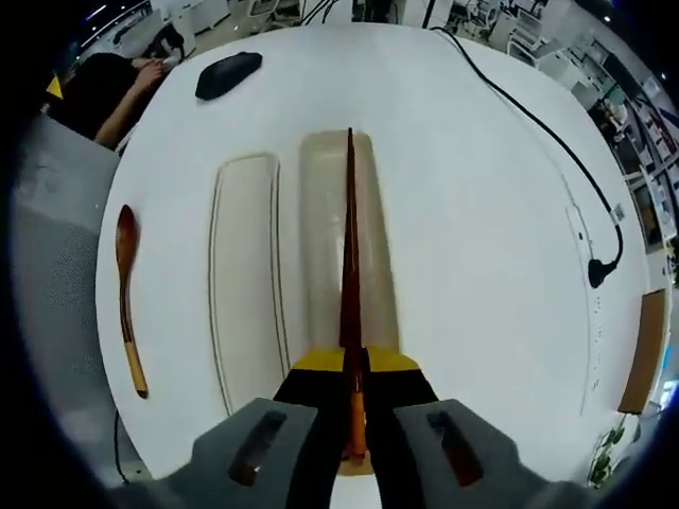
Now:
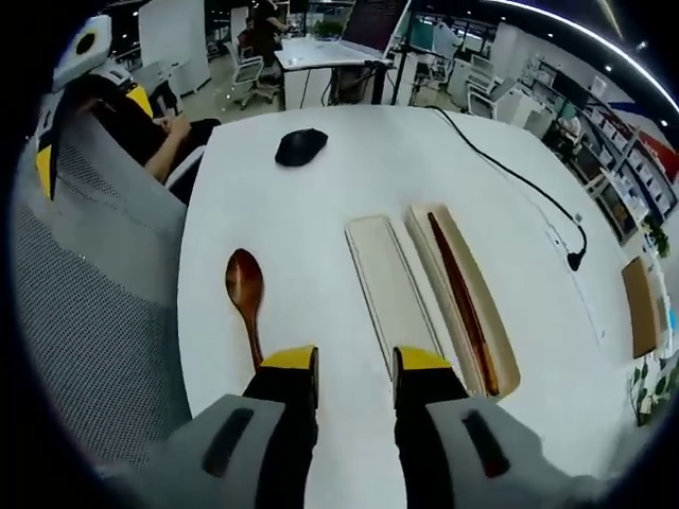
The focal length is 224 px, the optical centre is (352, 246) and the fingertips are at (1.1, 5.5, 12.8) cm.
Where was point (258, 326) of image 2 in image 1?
[132, 285]
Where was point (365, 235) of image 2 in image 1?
[237, 180]
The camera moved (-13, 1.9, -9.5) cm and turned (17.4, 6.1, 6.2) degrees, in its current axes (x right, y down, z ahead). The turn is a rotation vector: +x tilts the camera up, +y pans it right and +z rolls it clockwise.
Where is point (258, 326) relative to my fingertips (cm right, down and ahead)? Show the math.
Match in image 1: (132, 285)
Lens distortion: too large to triangulate
Depth ≈ 18.6 cm
Right of the camera ≈ -8.7 cm
Down from the camera ≈ 7.4 cm
Offset = (right, down, depth) - fingertips = (-8.7, 7.4, 18.6) - (1.1, 5.5, 12.8) = (-9.8, 1.9, 5.8) cm
Is that point where the fingertips would close? no
